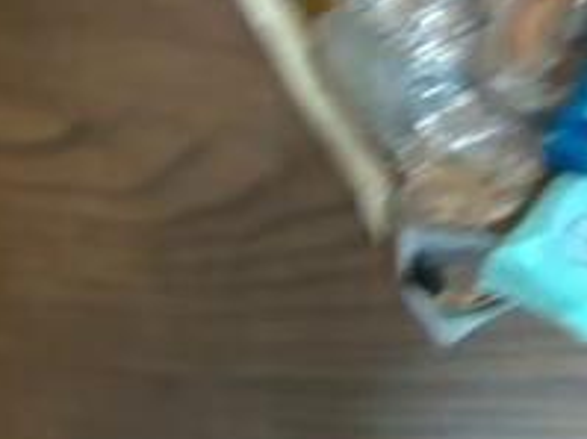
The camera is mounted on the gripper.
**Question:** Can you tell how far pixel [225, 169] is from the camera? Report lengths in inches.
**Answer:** 12.1 inches

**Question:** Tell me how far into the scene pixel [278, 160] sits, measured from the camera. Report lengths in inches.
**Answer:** 12.0 inches

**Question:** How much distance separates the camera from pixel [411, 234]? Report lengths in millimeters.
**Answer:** 282 millimeters

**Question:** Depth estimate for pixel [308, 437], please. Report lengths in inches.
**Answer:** 12.6 inches

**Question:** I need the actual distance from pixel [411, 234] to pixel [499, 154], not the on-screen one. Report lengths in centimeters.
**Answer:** 3.6 centimeters

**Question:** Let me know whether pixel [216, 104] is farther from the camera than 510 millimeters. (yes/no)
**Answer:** no

